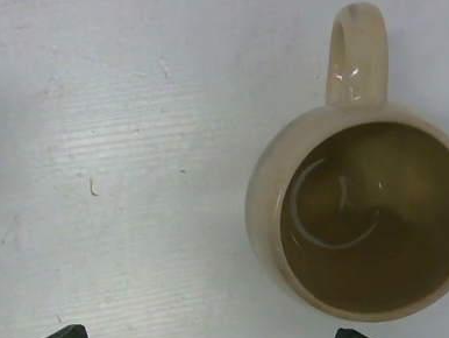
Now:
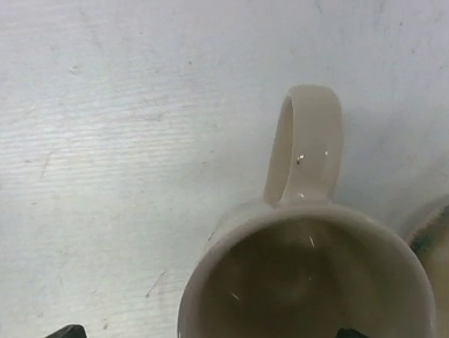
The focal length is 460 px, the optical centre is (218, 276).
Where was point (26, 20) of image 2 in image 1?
out of view
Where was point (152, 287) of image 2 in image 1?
[4, 232]
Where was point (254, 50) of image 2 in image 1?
out of view
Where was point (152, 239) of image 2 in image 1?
out of view
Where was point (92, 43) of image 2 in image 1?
out of view
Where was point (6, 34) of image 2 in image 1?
out of view
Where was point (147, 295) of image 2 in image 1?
out of view
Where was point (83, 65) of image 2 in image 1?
out of view
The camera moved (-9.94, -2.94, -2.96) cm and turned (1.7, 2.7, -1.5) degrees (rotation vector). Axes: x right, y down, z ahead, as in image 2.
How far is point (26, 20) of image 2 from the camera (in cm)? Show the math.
In image 1: out of view, so can't triangulate
Estimated depth ≈ 26.0 cm
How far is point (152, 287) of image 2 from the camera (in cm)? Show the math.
In image 1: (4, 232)
Lens distortion: small
Corrected for the turn = (4, 232) rotated by (-1.7, -2.7, 1.5) degrees = (-21, 239)
Disparity in x = -21 - 152 = -173 px
Pixels from centre = -21 - 218 = -239 px
Depth = (focal length · move right - pixels from centre · move ahead) / disparity = (460 · (-9.94) - (-239) · (-2.96)) / (-173) = (-4572.4 - 707.44) / (-173) = -5279.84 / (-173) = 30.5 cm
